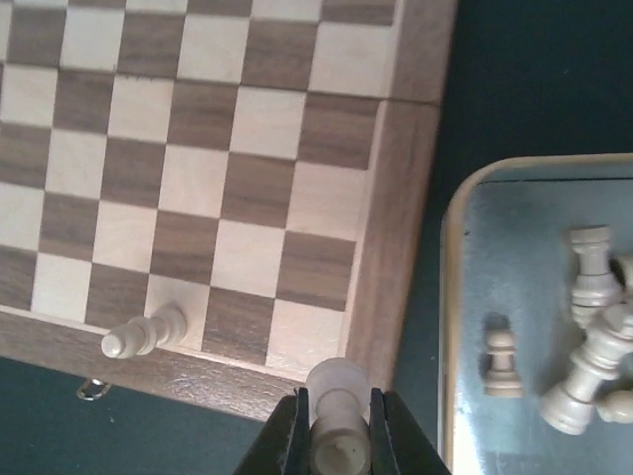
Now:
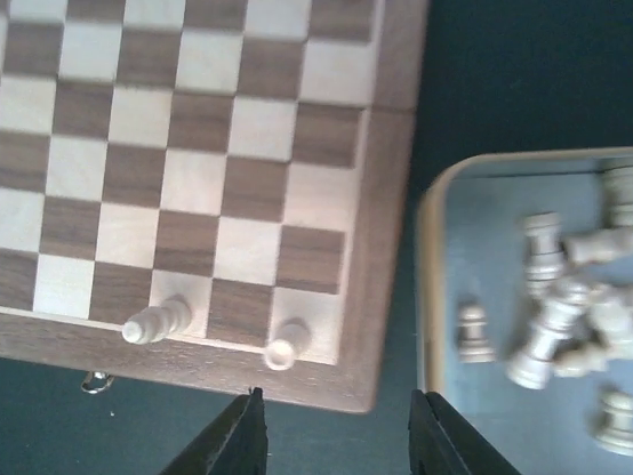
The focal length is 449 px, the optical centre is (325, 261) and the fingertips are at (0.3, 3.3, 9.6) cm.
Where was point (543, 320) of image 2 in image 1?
[586, 354]
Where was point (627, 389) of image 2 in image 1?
out of view
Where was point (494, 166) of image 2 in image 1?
[530, 170]
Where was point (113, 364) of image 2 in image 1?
[107, 372]
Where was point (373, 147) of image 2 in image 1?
[389, 146]
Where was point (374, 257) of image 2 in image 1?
[386, 271]
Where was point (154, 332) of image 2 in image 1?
[138, 346]
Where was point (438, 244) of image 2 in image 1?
[460, 260]
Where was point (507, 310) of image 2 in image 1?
[545, 337]
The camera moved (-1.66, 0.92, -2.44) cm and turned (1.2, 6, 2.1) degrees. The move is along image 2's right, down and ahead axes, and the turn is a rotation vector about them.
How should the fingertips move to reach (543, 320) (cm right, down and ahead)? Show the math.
Same point in image 1: (586, 354)
Lens distortion: small
Without the rotation = (586, 354) rotated by (-1.2, -6, -2.1) degrees = (531, 350)
Disparity in y = 350 - 320 = 30 px
Pixels from centre = 350 - 261 = 89 px
Depth = (focal length × move down - pixels from centre × move ahead) / disparity = (449 × 0.92 - 89 × (-2.44)) / 30 = (413.08 - (-217.16)) / 30 = 630.24 / 30 = 21.0 cm
Right of the camera = (x - centre x) × depth / focal length = (543 - 325) × 21.0 / 449 = 10.2 cm
Down from the camera = (y - centre y) × depth / focal length = (320 - 261) × 21.0 / 449 = 2.8 cm
Offset = (right, down, depth) - fingertips = (10.2, 2.8, 21.0) - (0.3, 3.3, 9.6) = (9.9, -0.5, 11.4) cm
Between the fingers? no
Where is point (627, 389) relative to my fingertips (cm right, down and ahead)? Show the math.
Same point in image 1: out of view, so can't triangulate
Estimated depth ≈ 21.9 cm
Right of the camera ≈ 15.0 cm
Down from the camera ≈ 6.4 cm
Offset = (right, down, depth) - fingertips = (15.0, 6.4, 21.9) - (0.3, 3.3, 9.6) = (14.7, 3.1, 12.3) cm
Between the fingers? no
